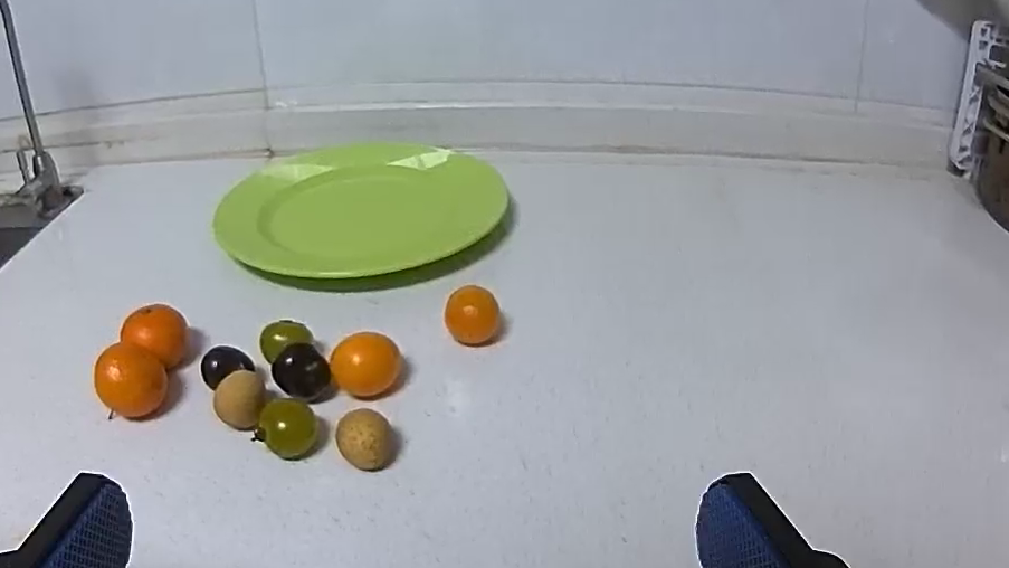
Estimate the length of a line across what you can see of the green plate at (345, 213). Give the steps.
True size ~ 21.9 cm
Edges: (214, 226), (507, 194)
Apparent size = sqrt((507 - 214)**2 + (226 - 194)**2) = 295 px
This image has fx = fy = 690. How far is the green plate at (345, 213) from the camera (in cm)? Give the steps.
Depth = focal length * true size / apparent size = 690 * 21.9 / 295 = 51.2 cm
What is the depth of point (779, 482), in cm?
27.6
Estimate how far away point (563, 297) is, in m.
0.42
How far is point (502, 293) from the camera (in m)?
0.43
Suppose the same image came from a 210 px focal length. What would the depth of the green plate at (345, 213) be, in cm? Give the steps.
Depth = focal length * true size / apparent size = 210 * 21.9 / 295 = 15.6 cm
